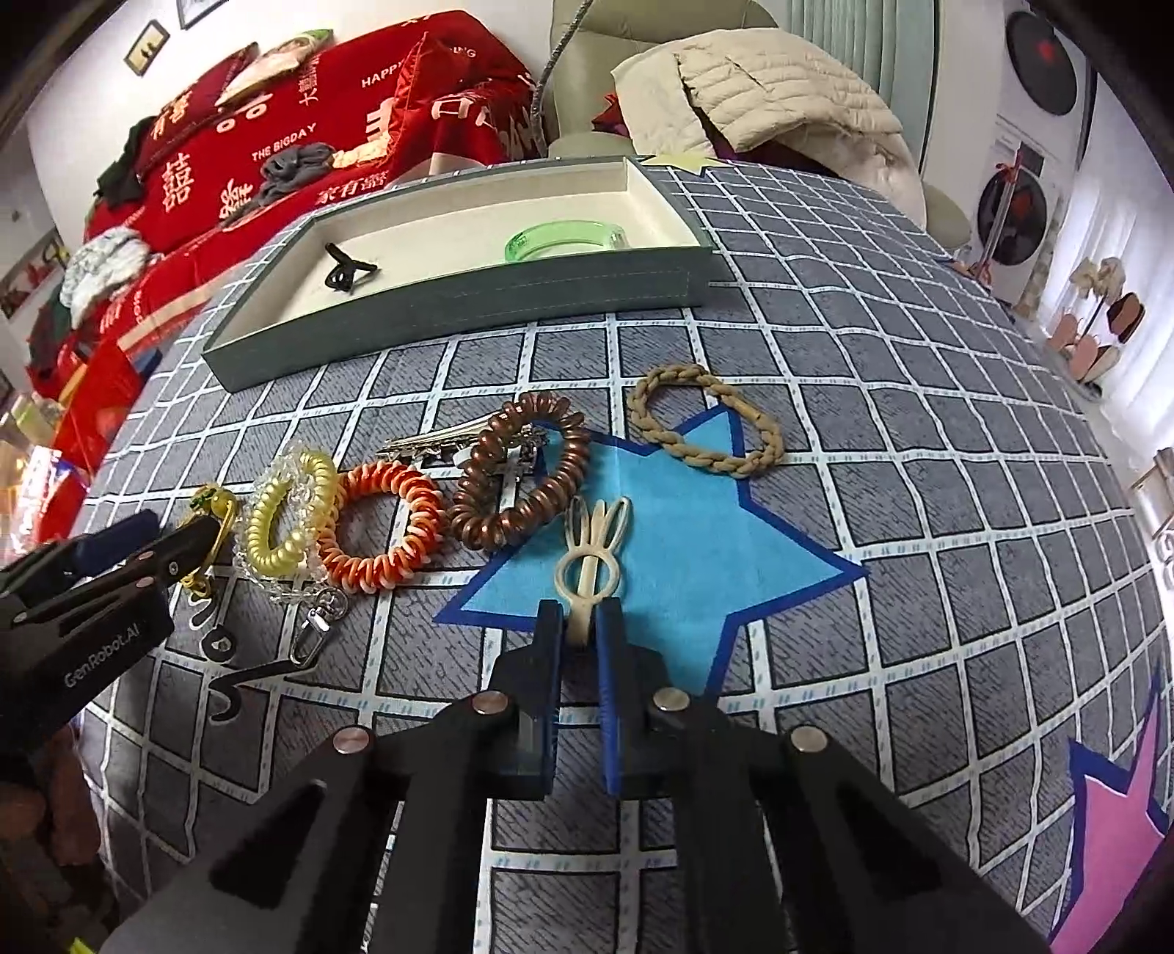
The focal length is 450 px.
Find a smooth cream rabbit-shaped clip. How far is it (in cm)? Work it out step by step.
Pixel: (593, 534)
Endpoints: (556, 565), (620, 574)
Size in the image = √((620 - 556)² + (574 - 565)²) = 65 px
Physical size ≈ 2.0 cm
Depth = focal length · physical size / size in the image = 450 · 2.0 / 65 = 13.8 cm
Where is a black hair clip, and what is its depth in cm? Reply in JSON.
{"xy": [340, 279], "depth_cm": 25.2}
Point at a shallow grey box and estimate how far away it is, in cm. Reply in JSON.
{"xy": [434, 236], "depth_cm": 29.5}
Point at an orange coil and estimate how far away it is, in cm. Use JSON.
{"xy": [368, 574], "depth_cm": 13.5}
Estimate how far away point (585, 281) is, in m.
0.198
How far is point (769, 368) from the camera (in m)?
0.188
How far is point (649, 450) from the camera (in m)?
0.165
